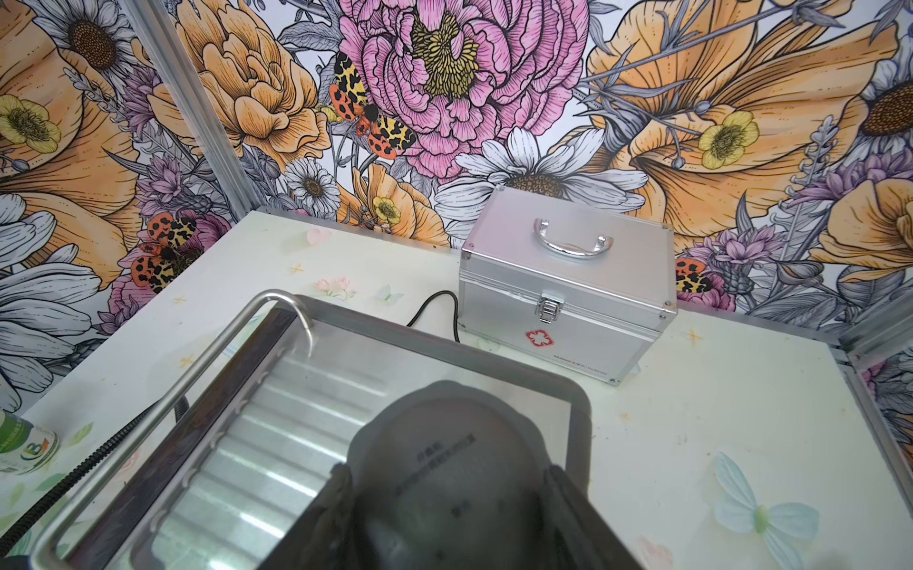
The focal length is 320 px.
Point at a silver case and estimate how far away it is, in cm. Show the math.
Position in the image: (613, 289)
Opposite edges: (461, 258), (675, 314)
Apparent size = sqrt((675 - 461)^2 + (314 - 258)^2) = 221 px
Real size ≈ 25.5 cm
Depth = focal length * real size / apparent size = 320 * 25.5 / 221 = 36.9 cm
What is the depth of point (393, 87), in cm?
48.8
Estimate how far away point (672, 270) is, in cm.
39.7
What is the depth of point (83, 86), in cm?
45.7
